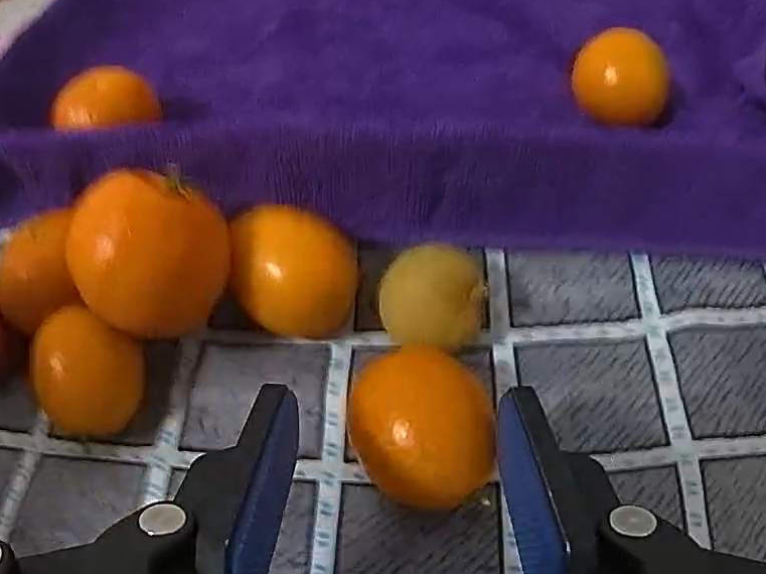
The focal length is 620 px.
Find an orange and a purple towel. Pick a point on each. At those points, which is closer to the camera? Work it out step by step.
Orange: pixel (422, 425), depth ≈ 11.8 cm
Purple towel: pixel (365, 61), depth ≈ 23.9 cm
Compare the depths: 11.8 < 23.9
Answer: orange
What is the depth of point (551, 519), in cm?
7.3
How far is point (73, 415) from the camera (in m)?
0.13
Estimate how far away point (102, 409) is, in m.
0.14
